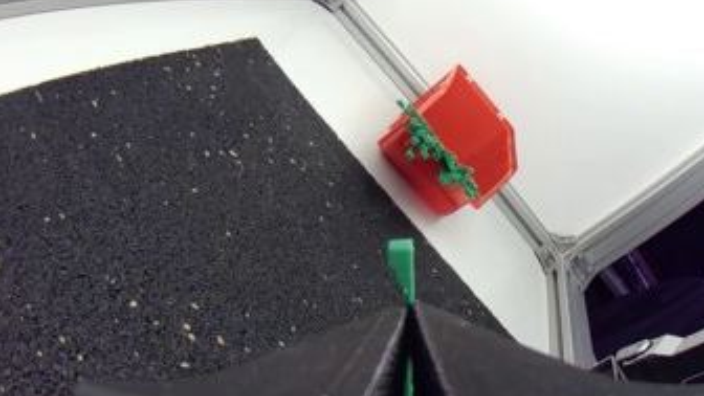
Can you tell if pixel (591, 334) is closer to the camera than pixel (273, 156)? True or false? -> False.
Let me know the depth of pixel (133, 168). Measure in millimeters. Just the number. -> 294
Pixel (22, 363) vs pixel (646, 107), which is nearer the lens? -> pixel (22, 363)
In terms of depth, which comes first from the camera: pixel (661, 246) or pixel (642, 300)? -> pixel (642, 300)
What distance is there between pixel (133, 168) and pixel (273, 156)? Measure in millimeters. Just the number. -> 149
